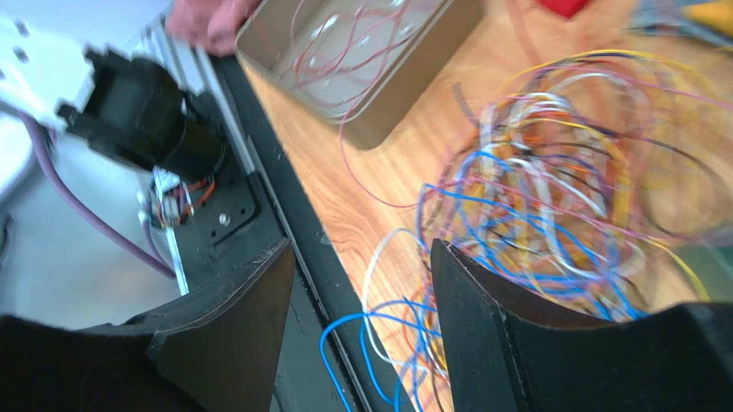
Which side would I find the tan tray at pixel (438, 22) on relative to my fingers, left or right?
Looks like right.

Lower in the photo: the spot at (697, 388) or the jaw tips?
The spot at (697, 388) is lower in the photo.

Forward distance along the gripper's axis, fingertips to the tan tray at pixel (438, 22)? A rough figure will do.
22 cm ahead.

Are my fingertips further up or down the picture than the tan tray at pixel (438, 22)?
The fingertips are further down in the picture.

